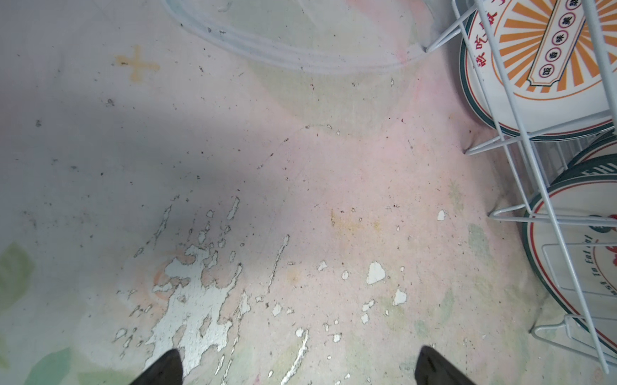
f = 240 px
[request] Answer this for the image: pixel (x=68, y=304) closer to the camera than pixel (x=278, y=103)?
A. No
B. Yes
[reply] B
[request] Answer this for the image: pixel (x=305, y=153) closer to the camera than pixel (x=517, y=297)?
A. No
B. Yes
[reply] B
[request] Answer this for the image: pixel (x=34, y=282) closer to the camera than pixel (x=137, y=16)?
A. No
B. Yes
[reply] B
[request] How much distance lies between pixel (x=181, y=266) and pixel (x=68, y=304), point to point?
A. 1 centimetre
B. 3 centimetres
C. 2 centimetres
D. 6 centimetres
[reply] D
